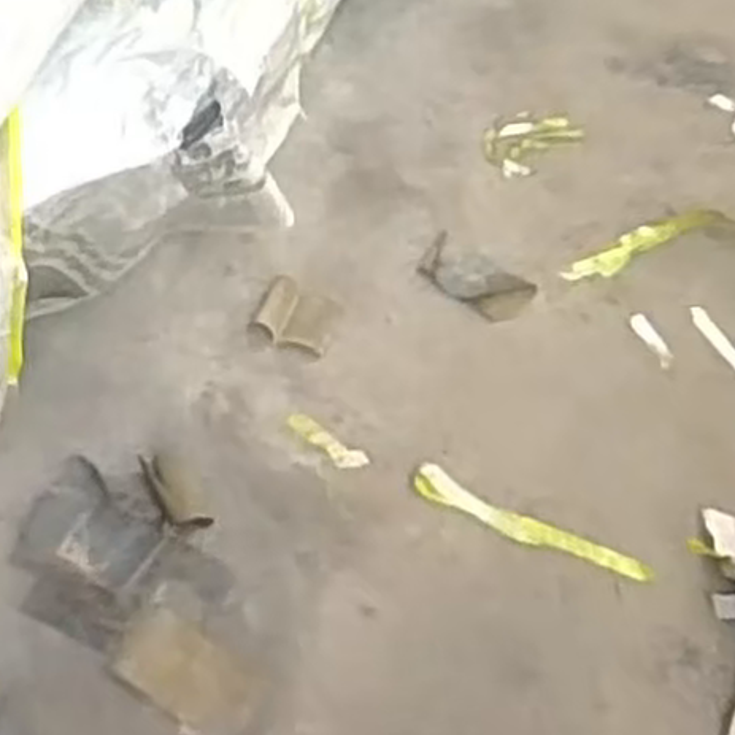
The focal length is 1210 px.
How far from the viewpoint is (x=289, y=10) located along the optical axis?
98.2 cm

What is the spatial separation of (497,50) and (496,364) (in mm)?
437

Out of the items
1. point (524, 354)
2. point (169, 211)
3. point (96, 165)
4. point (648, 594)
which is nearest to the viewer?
point (96, 165)

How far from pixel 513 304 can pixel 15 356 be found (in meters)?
0.57

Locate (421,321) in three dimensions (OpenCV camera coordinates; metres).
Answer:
(0.052, -0.048, 1.231)

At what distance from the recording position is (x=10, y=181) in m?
0.82

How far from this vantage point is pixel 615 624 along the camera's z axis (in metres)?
1.07

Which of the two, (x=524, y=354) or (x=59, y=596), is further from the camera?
(x=524, y=354)

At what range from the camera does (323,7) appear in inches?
42.15

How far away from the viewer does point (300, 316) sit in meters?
1.22

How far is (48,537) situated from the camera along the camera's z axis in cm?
102.0

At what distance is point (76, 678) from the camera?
0.95m

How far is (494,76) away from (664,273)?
306 millimetres

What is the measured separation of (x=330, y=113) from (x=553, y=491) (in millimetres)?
521

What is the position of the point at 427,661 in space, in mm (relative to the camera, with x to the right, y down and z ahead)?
(45, 231, 1011)

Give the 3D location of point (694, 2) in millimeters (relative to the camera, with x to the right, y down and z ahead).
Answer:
(457, -516, 1729)

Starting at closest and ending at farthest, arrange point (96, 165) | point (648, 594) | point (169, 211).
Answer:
point (96, 165), point (169, 211), point (648, 594)

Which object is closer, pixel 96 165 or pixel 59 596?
pixel 96 165

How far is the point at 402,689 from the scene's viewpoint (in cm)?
99.7

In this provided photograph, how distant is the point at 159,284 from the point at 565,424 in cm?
42.7

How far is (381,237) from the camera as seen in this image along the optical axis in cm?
128.5

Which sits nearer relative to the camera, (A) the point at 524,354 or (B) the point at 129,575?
(B) the point at 129,575

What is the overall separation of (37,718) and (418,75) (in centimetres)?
85.4
